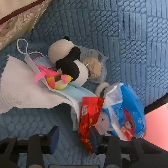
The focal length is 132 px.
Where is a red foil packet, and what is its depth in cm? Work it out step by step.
Location: (88, 114)
Endpoints: (83, 143), (93, 96)
Size in the image = sqrt((93 - 83)^2 + (143 - 96)^2) = 48 px
Real size: about 7.9 cm
Distance = focal length * real size / size in the image = 132 * 7.9 / 48 = 21.7 cm
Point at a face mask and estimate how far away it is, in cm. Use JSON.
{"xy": [72, 92], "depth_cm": 21.9}
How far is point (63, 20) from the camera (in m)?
0.230
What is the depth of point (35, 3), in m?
0.147
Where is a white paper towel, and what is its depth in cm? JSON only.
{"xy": [18, 90], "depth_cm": 17.8}
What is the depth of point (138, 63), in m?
0.270
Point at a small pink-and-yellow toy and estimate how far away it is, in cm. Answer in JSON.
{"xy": [57, 79], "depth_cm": 19.7}
